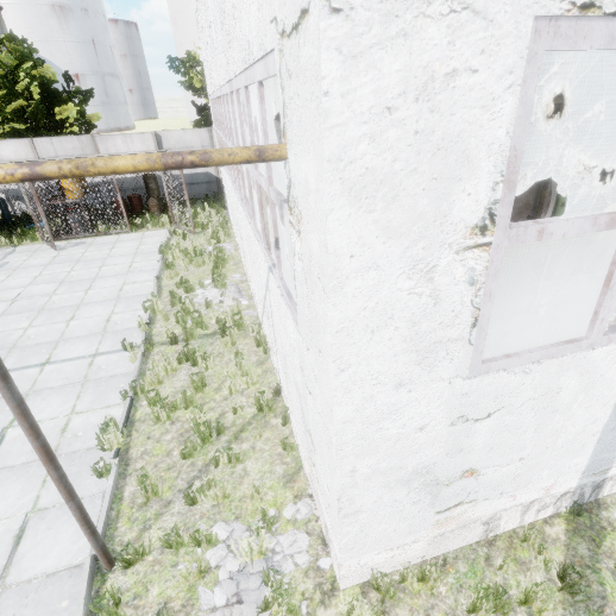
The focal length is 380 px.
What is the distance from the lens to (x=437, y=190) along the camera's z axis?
7.68 feet

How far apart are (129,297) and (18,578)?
7861 mm

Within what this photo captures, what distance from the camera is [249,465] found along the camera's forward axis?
5861 mm

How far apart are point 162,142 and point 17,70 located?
7411mm

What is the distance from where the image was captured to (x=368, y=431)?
317 cm

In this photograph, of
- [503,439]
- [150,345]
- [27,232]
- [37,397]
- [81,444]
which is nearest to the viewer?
[503,439]

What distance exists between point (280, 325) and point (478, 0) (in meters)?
4.26

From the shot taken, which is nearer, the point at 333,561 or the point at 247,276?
the point at 333,561

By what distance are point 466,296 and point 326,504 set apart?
2.84m

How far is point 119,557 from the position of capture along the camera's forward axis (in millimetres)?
4461

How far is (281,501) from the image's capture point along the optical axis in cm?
529

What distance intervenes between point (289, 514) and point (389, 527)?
63.7 inches

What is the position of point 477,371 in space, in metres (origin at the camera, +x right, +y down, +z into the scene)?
(1.48, 0.55, 3.24)

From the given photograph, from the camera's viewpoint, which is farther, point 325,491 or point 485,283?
point 325,491

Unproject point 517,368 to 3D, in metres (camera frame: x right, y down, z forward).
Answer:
(1.88, 0.54, 3.31)

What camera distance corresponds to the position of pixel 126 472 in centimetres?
592

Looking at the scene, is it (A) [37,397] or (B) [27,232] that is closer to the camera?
(A) [37,397]

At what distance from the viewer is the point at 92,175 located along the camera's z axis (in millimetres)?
2792

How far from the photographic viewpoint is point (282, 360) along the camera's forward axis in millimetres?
6111

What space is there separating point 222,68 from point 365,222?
6842 mm

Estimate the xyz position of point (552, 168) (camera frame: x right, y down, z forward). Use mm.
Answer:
(6280, -3582, 9558)

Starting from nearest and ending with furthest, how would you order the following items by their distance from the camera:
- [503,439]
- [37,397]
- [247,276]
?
[503,439] < [37,397] < [247,276]

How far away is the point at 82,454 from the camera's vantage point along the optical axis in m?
6.29
